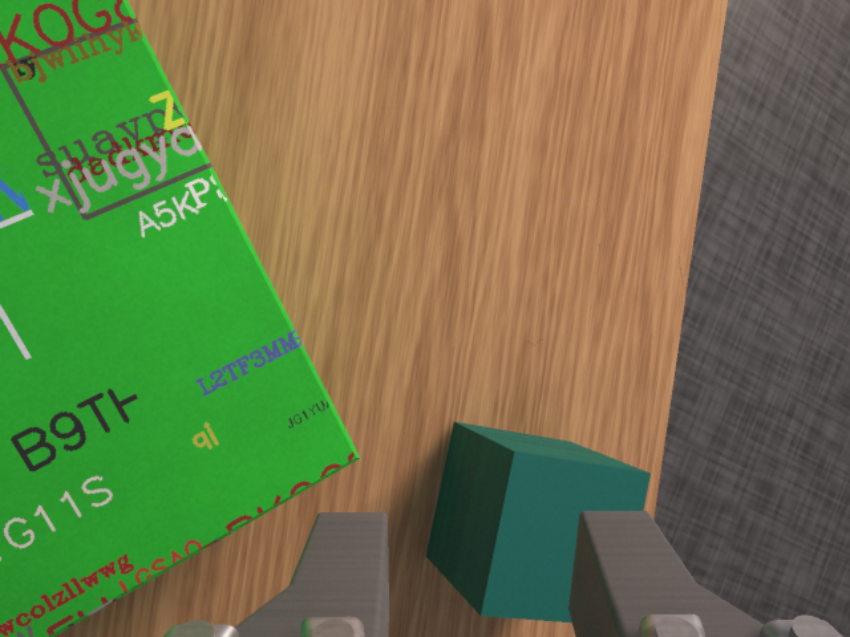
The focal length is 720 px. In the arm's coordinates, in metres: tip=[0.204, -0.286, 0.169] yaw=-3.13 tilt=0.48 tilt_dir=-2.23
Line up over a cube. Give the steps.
Cube: at (521, 516)
Where the gripper would land: (348, 442)
Gap right in the picture ~ 0.032 m
Gap up in the picture ~ -0.012 m
Picture right, in the arm's axes = (cos(yaw), sin(yaw)) = (cos(-3.13), sin(-3.13)) = (-1.000, -0.012)
Picture up, in the arm's axes = (-sin(yaw), cos(yaw)) = (0.012, -1.000)
Move = gap right * picture right + gap up * picture up = 0.032 * (-1.000, -0.012) + (-0.012) * (0.012, -1.000) = (-0.032, 0.012) m
New position = tip + move = (0.204, -0.286) + (-0.032, 0.012) = (0.172, -0.274) m
Length of the move = sqrt((-0.032)**2 + 0.012**2) = 0.034 m
Already lined up (within 0.02 m)? 0.034 >= 0.02, so no
